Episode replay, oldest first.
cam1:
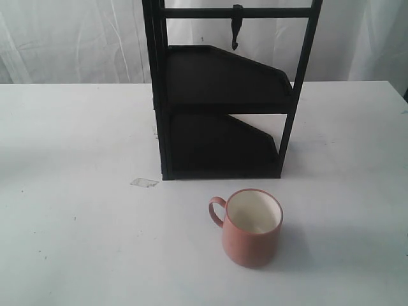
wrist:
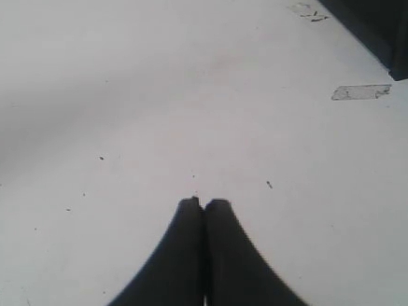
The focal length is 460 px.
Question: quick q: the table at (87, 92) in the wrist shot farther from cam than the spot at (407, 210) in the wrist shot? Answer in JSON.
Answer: {"result": true}

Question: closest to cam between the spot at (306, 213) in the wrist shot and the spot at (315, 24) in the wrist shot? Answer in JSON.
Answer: {"result": "spot at (306, 213) in the wrist shot"}

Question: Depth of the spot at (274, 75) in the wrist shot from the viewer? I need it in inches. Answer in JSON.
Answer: {"result_in": 19.0}

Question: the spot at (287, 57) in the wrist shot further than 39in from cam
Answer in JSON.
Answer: {"result": false}

